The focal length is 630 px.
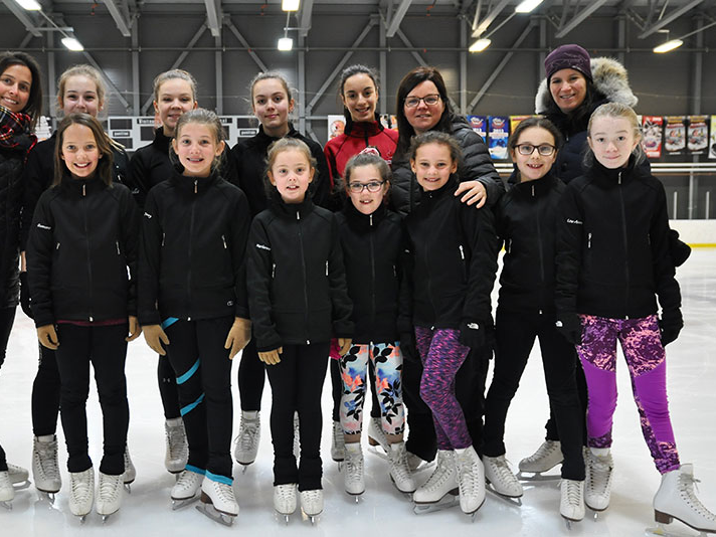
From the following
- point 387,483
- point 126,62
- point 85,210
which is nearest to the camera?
point 85,210

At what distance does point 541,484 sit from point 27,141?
225 centimetres

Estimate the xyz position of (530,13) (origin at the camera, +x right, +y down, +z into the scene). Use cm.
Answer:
(367, -544, 1366)

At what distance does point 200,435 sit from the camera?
2188 millimetres

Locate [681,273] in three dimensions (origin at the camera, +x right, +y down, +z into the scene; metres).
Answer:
(4.37, 0.06, 8.78)

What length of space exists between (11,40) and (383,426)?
1375 cm

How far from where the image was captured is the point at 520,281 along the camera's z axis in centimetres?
211

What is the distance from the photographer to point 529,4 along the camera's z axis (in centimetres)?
1044

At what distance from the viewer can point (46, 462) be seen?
86.1 inches

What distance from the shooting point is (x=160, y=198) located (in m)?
2.07

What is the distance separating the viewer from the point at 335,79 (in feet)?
43.8

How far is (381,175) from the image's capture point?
2.15 meters

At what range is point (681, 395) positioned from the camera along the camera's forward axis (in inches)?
138

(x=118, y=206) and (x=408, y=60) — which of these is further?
(x=408, y=60)

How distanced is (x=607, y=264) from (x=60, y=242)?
1.74m

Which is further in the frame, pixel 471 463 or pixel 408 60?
pixel 408 60

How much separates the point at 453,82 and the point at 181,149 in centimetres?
1241

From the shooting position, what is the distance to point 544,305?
2081 millimetres

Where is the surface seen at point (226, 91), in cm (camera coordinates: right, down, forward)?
(-276, -373, 1309)

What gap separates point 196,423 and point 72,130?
1.07 metres

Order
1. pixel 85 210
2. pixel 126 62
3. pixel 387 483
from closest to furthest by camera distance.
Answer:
pixel 85 210, pixel 387 483, pixel 126 62

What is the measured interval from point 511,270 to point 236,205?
3.12 ft

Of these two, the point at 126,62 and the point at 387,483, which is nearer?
the point at 387,483
